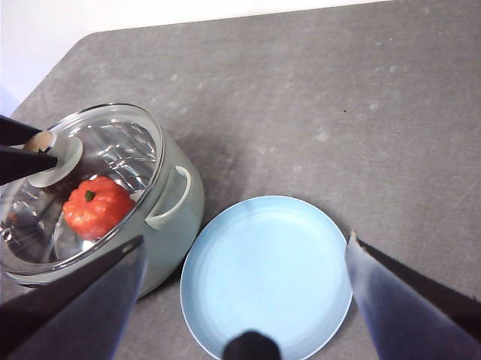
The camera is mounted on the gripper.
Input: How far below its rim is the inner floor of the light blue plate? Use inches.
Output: 0.8 inches
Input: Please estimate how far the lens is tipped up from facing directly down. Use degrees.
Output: 40 deg
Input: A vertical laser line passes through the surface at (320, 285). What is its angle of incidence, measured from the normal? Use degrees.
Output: 2 deg
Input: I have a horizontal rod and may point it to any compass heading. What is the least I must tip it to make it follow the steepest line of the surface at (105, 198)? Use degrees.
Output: 26 deg
